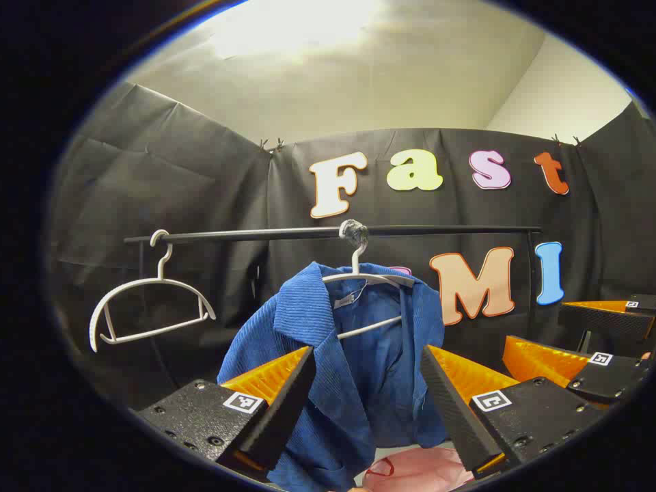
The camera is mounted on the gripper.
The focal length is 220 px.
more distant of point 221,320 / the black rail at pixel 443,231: point 221,320
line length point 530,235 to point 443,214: 37.3cm
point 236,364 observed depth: 15.3cm
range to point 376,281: 32.8cm
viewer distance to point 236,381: 8.7cm
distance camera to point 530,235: 33.9cm
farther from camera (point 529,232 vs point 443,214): point 443,214
